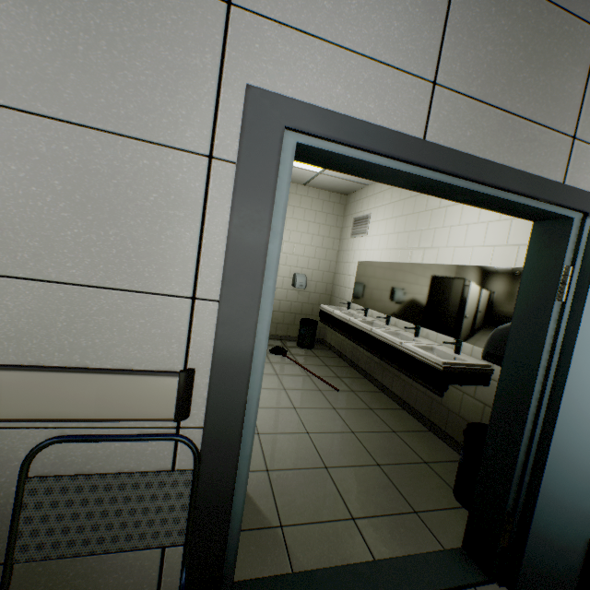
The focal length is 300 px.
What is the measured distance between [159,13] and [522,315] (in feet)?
6.94

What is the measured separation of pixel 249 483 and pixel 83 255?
1.97 metres

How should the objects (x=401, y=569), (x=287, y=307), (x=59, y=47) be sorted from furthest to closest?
(x=287, y=307)
(x=401, y=569)
(x=59, y=47)

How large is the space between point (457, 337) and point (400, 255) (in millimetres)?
1548

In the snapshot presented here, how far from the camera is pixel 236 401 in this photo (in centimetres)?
112

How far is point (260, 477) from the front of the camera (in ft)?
7.33

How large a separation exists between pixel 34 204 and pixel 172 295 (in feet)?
1.56

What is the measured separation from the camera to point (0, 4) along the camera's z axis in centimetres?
82

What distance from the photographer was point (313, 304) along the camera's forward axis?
6527mm

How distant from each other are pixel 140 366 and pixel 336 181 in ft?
17.0

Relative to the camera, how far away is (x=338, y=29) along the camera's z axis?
3.49 ft

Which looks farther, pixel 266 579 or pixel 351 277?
pixel 351 277

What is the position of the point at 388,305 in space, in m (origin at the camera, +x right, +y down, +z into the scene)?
(1.41, 0.16, 4.45)

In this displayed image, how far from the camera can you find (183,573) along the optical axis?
1022 mm

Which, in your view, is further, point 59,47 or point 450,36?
point 450,36

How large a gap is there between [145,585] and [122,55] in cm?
188

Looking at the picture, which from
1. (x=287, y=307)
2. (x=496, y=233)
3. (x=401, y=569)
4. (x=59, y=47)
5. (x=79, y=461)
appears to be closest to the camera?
(x=59, y=47)

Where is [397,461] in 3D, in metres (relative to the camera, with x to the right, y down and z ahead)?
(0.94, 1.52, 2.70)

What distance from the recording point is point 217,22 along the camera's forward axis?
959mm

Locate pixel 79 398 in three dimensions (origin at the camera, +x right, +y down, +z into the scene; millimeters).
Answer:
(-698, 336, 957)

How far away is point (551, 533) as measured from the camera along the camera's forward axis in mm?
1591

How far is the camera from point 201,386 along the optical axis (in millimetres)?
1101

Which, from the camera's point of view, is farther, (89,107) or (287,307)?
(287,307)
